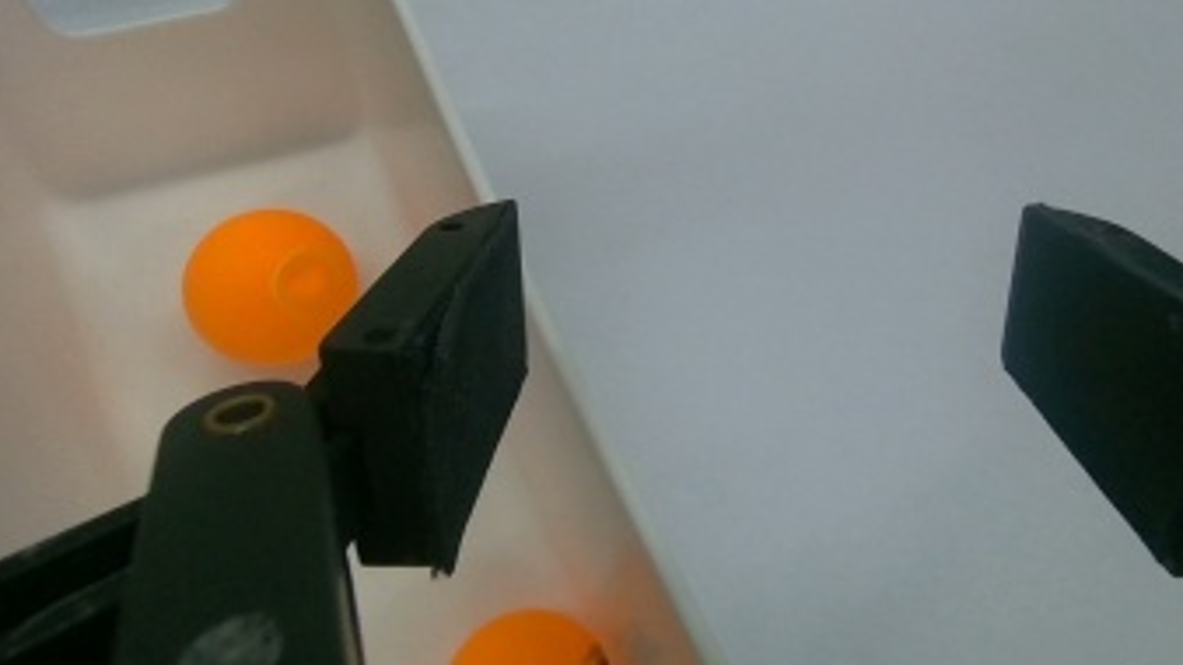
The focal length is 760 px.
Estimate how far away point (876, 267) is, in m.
0.28
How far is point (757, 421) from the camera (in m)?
0.24
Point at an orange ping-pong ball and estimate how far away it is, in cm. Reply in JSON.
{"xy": [271, 271], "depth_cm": 19.5}
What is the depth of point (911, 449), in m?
0.25
